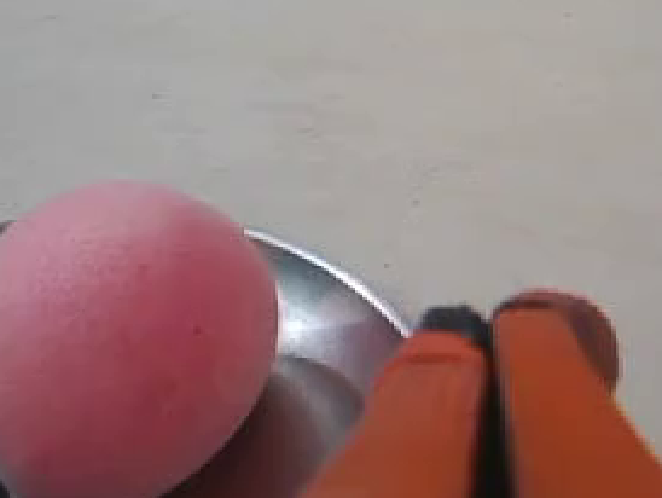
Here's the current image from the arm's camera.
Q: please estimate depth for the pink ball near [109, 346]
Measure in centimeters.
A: about 28.7 cm
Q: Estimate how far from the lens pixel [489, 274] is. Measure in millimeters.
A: about 364 mm
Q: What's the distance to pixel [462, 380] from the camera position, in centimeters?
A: about 10.0 cm
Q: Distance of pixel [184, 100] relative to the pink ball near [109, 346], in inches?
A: about 7.4 in
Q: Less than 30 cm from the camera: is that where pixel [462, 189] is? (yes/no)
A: no
